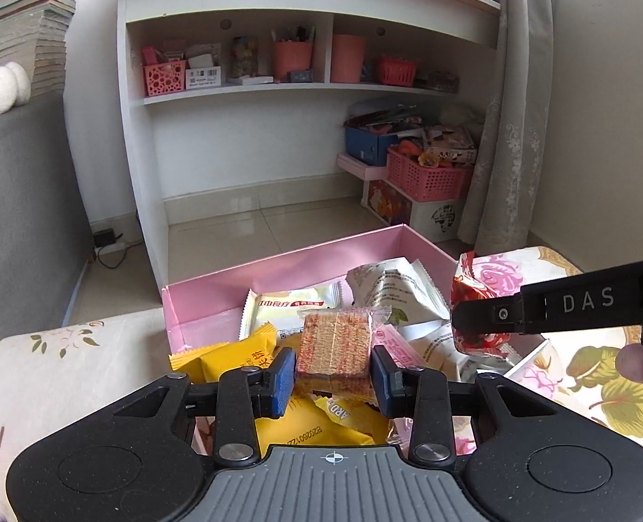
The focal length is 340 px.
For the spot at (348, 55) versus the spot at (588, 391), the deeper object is the spot at (348, 55).
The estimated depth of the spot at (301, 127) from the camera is 1.051 m.
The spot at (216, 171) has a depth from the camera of 1.029 m.
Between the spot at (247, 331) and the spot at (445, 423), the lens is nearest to the spot at (445, 423).
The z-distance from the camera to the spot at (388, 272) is 0.261 m.
